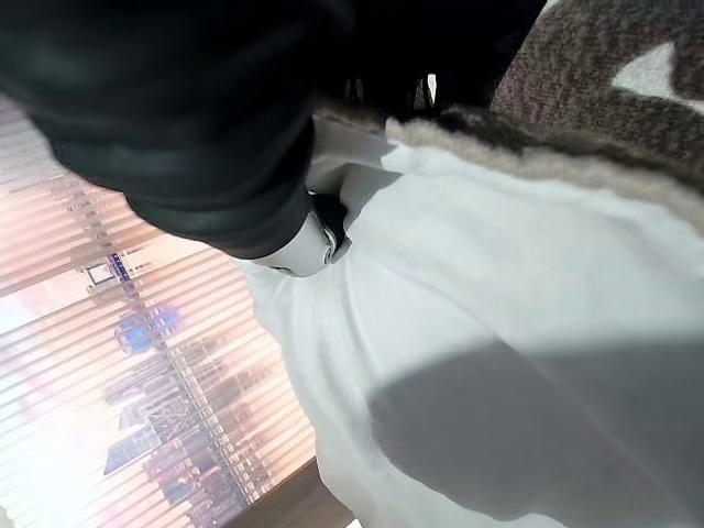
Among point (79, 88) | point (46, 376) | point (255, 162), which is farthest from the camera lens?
point (46, 376)

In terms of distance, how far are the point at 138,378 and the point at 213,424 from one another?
0.29m

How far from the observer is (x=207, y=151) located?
82 mm

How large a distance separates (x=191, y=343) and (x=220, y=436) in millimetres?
331

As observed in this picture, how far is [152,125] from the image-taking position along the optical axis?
0.241 ft

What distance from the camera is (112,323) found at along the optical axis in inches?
42.83

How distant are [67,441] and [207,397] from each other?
40.5 centimetres

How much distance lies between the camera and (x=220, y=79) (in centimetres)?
7.1

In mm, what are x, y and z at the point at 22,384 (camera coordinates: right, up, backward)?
(-915, -307, -1007)

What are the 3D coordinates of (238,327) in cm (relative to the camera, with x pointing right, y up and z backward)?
(-34.0, -16.7, -120.7)

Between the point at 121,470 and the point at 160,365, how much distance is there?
0.34 metres

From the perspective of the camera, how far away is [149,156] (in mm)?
82

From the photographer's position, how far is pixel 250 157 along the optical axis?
0.09 meters

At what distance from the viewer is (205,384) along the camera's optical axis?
1.17 meters

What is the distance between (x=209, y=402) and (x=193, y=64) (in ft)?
4.13

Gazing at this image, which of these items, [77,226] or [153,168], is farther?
[77,226]

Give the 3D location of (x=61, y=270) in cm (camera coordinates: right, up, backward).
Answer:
(-83.4, 2.9, -105.4)

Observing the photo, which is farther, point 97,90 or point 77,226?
point 77,226

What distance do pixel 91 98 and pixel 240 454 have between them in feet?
4.36

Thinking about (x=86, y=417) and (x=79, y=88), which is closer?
(x=79, y=88)

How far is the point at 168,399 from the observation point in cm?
113.2

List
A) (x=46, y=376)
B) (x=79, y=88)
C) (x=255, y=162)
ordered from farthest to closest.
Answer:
(x=46, y=376), (x=255, y=162), (x=79, y=88)

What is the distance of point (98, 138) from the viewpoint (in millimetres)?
79
